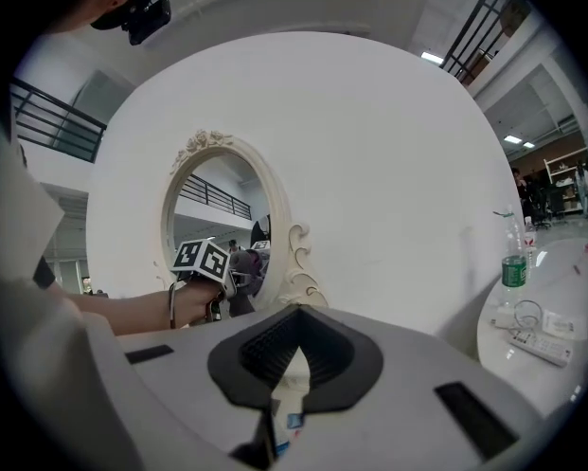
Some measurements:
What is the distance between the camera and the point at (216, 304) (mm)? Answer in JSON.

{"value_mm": 234}

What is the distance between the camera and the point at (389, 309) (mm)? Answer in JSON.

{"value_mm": 332}

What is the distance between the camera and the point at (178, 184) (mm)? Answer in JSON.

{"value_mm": 473}

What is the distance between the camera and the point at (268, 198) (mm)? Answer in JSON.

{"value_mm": 379}

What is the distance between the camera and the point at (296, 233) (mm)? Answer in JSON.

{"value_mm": 368}

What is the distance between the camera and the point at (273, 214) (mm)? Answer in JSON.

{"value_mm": 375}

